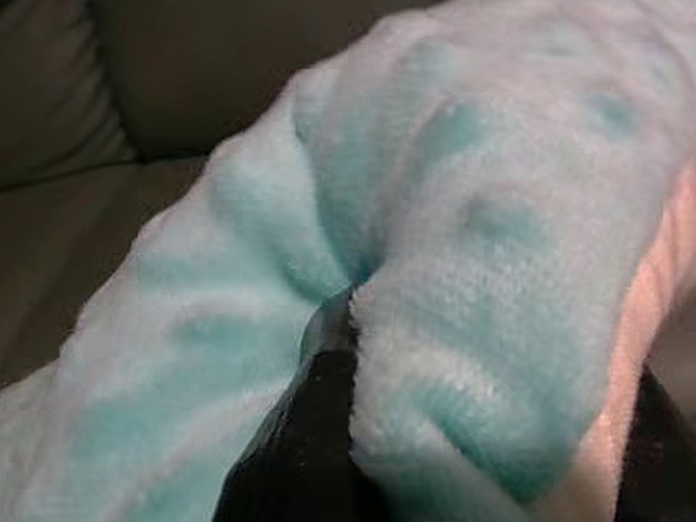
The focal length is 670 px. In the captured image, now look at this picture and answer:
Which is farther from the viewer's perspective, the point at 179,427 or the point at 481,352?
the point at 179,427

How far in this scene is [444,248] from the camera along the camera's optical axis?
66 millimetres

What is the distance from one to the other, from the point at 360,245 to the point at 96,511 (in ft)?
0.17

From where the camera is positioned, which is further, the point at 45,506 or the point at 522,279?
the point at 45,506

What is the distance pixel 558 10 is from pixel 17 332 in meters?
0.54

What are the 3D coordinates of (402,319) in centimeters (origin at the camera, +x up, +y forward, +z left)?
(-0.6, 6.5, -0.6)

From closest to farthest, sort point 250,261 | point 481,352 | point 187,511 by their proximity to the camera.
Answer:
point 481,352, point 187,511, point 250,261

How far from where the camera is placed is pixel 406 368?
61 mm

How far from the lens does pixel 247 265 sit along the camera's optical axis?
0.11 m

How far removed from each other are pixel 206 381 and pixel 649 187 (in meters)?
0.07

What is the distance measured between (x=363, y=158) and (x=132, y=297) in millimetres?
46

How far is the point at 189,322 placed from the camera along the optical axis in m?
0.11

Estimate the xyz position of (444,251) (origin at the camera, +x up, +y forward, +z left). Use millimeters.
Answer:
(1, 66, -10)

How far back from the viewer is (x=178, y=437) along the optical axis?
93 millimetres

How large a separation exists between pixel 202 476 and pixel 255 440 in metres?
0.01

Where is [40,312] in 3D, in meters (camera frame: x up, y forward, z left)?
(-0.044, 0.569, 0.255)

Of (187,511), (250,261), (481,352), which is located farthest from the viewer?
(250,261)

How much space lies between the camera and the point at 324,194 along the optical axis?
0.11 m

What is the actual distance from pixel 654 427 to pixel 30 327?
0.57 m

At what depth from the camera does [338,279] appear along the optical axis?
0.11 m

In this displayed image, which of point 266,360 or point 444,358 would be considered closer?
point 444,358

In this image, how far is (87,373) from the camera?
103 mm

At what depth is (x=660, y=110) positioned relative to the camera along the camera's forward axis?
0.327ft
